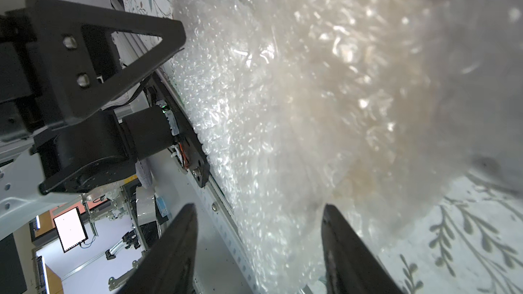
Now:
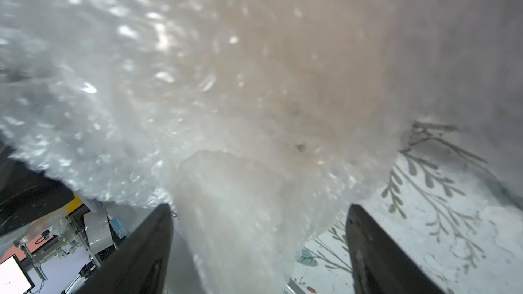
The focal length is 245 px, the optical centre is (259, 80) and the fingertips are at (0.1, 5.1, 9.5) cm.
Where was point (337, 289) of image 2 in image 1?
out of view
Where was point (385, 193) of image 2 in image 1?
[433, 244]
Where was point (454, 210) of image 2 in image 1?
[514, 283]
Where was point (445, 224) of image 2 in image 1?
out of view
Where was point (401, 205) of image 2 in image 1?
[450, 260]
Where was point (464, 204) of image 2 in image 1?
out of view
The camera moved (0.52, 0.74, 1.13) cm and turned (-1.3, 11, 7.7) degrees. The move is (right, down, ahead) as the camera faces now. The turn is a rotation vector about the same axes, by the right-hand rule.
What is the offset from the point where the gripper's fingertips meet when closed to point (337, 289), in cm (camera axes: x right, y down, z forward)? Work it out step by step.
Match in image 1: out of view, so can't triangulate
Estimated depth ~ 17.6 cm
Right of the camera ~ 5.7 cm
Down from the camera ~ 14.1 cm
Offset = (right, down, depth) - fingertips = (5.7, 14.1, 17.6) - (0.1, 5.1, 9.5) = (5.6, 9.0, 8.1) cm
Between the fingers? no
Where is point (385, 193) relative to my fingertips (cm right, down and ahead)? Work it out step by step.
Match in image 1: (433, 244)
Lens distortion: small
Without the rotation = (433, 244) rotated by (1.3, -11, -7.7) degrees = (385, 200)
Parallax in y = 200 - 193 = 7 px, too small to triangulate
Estimated depth ~ 12.1 cm
Right of the camera ~ 6.2 cm
Down from the camera ~ 5.2 cm
Offset = (right, down, depth) - fingertips = (6.2, 5.2, 12.1) - (0.1, 5.1, 9.5) = (6.1, 0.1, 2.6) cm
Between the fingers? no
